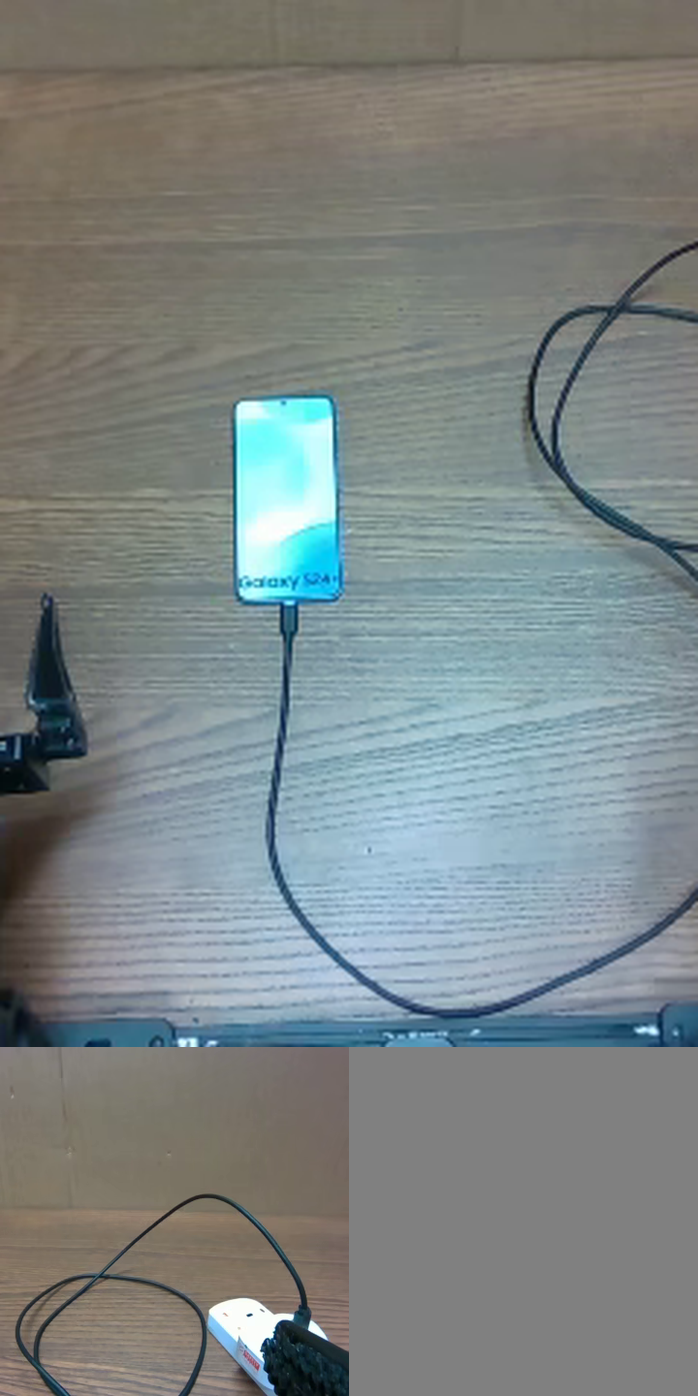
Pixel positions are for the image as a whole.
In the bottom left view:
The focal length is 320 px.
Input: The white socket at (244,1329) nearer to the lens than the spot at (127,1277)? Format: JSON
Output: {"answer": true}
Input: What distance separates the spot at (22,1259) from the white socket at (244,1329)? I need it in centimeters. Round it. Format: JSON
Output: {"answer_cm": 32}
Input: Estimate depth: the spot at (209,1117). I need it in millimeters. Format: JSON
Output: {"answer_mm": 571}
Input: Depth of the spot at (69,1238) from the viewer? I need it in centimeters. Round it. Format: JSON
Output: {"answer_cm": 51}
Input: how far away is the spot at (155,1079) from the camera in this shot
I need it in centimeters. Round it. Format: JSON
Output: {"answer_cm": 54}
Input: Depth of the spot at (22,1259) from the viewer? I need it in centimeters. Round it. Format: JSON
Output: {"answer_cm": 45}
